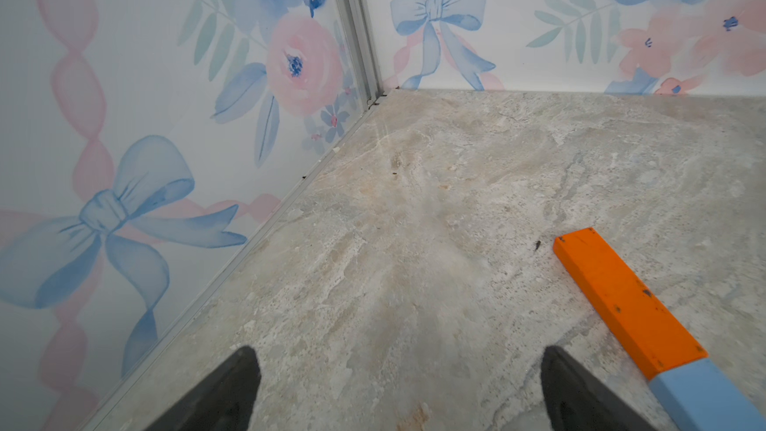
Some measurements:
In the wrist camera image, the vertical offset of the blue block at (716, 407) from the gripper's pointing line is 5.7 centimetres down.
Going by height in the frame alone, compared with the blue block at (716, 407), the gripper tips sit higher.
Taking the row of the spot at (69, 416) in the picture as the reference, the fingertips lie above it.
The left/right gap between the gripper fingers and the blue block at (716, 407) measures 14.6 centimetres to the right.
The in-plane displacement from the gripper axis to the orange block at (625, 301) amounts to 13.4 centimetres to the right and 4.7 centimetres down.
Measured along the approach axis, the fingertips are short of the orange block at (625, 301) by 6.7 centimetres.
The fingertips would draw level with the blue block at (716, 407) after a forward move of 1.7 centimetres.
